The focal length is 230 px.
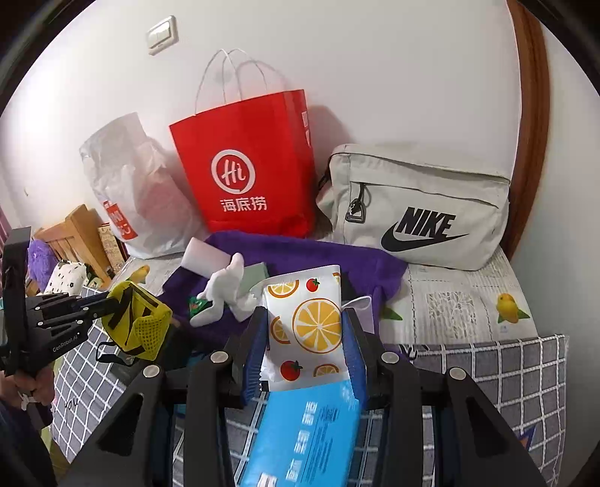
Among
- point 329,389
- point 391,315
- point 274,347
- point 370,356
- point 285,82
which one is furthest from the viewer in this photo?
point 285,82

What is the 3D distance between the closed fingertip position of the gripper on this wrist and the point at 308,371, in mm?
32

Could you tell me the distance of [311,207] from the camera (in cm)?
42.1

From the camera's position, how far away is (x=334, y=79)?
33.9cm

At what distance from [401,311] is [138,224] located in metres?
0.499

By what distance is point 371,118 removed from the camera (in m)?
0.378

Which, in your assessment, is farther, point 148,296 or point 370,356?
point 148,296

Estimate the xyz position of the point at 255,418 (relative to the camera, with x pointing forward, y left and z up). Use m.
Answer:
(0.215, 0.056, -0.189)

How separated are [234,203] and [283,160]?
0.432 ft

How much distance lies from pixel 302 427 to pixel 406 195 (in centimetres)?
32.3

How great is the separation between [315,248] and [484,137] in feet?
1.446

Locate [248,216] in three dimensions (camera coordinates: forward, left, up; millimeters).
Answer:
(423, 106, 72)

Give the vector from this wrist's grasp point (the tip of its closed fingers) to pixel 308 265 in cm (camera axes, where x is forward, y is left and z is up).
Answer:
(25.8, -0.6, 1.9)

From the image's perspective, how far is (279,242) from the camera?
406 millimetres

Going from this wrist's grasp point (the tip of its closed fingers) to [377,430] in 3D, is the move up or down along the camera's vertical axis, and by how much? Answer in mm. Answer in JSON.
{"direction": "down", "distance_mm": 150}

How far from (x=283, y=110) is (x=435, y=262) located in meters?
0.337

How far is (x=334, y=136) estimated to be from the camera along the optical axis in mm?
416

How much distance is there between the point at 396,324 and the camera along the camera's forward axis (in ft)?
0.943

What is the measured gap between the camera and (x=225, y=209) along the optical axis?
42.7cm

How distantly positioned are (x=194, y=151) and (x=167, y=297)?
0.257 m

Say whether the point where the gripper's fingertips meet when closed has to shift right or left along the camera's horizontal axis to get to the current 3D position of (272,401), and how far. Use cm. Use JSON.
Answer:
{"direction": "left", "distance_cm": 3.1}

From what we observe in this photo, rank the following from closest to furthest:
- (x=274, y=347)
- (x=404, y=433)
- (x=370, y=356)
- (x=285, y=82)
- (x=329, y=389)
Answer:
(x=404, y=433) → (x=370, y=356) → (x=274, y=347) → (x=329, y=389) → (x=285, y=82)

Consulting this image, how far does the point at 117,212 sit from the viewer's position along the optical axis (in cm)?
35.2

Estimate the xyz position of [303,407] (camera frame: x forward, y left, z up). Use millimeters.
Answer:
(174, 1, -136)

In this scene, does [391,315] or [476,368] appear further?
[391,315]

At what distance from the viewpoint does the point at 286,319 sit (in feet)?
0.376
